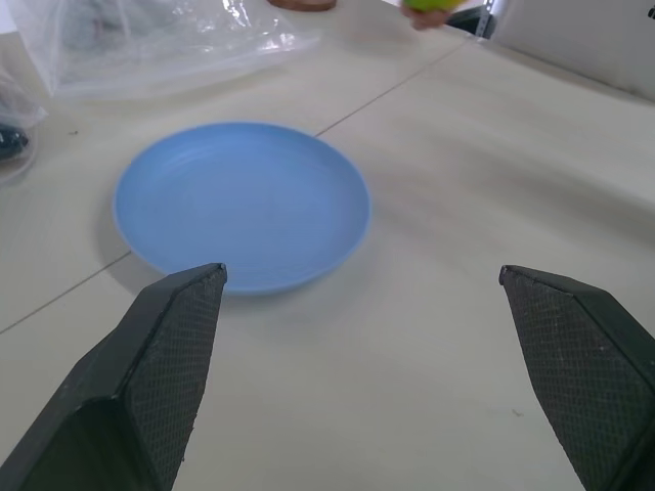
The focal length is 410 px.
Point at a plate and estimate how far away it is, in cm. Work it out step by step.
Location: (258, 198)
Opposite edges: (114, 208), (369, 208)
Size in pixels = 369 - 114 = 255 px
Real size: about 18.3 cm
Distance from the camera = focal length * real size / size in pixels = 410 * 18.3 / 255 = 29.4 cm
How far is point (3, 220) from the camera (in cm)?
28.1
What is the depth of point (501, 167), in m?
0.415
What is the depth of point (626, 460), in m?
0.062
